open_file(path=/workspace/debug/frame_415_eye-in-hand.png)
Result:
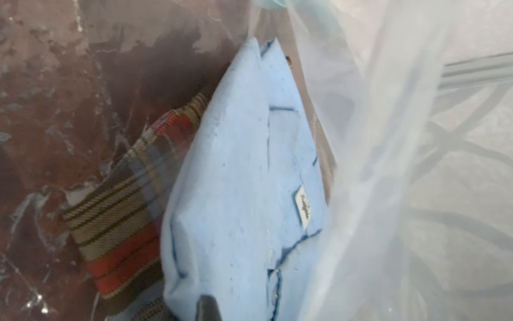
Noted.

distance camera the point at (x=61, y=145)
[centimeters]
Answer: Approx. 14.1 cm.
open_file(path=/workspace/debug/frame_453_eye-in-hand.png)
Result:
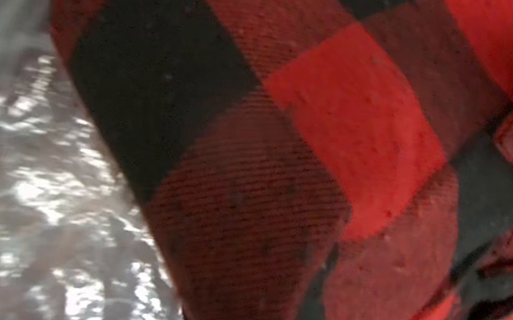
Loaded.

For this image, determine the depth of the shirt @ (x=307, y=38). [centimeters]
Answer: Approx. 10.8 cm.
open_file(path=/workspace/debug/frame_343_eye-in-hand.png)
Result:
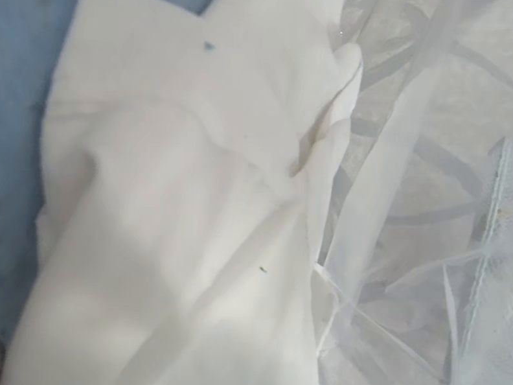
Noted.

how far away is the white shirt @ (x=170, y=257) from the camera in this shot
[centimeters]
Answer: Approx. 10.0 cm.
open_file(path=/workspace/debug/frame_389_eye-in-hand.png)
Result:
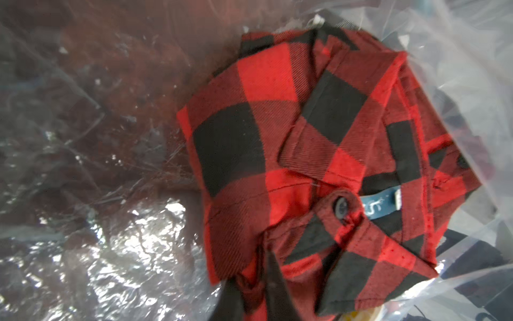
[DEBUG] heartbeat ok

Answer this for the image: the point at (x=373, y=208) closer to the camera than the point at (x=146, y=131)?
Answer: No.
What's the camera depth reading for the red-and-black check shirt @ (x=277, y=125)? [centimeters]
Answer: Approx. 10.1 cm.
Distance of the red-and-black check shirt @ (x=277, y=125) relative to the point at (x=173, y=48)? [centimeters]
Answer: Approx. 7.8 cm.
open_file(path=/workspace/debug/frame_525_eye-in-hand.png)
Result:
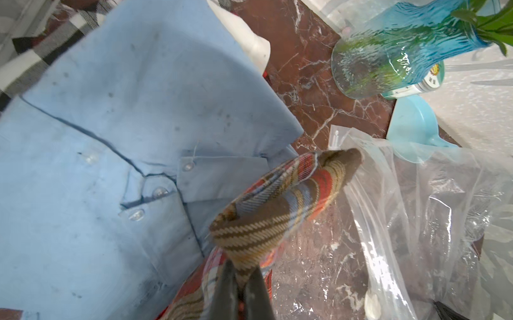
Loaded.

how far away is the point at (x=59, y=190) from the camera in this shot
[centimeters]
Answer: Approx. 14.4 cm.
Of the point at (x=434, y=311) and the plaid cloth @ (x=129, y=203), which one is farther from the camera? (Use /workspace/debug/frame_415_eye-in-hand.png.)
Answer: The point at (x=434, y=311).
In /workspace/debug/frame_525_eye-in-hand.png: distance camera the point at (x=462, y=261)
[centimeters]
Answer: Approx. 64.7 cm.
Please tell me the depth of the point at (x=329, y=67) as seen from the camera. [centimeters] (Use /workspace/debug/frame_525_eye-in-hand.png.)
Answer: Approx. 42.4 cm.
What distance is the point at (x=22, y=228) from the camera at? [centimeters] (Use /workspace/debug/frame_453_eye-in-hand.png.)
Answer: Approx. 14.4 cm.
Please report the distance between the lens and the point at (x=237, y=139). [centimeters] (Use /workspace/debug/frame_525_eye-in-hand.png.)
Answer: Approx. 21.1 cm.
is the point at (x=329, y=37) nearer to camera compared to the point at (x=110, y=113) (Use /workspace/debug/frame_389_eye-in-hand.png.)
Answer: No.
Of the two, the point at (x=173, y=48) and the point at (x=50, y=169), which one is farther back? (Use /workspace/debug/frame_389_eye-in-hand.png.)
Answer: The point at (x=173, y=48).
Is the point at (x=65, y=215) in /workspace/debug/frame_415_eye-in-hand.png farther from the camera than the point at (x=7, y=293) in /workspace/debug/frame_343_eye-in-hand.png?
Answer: Yes.
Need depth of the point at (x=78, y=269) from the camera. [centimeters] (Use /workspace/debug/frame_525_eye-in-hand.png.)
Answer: Approx. 17.8 cm.
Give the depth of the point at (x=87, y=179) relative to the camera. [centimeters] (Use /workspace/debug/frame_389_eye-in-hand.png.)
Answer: Approx. 9.5 cm.
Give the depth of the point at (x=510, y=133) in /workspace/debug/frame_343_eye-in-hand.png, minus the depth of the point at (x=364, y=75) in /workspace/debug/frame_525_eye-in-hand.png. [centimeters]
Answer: 30.1 cm.
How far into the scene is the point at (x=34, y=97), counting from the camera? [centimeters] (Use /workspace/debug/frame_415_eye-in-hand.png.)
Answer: Approx. 13.0 cm.
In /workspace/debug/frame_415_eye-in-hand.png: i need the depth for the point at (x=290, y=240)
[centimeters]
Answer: Approx. 27.7 cm.
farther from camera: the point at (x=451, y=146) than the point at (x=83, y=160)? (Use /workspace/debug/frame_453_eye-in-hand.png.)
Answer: No.
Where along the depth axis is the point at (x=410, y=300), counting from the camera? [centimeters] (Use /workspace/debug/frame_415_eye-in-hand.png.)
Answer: Approx. 67.7 cm.
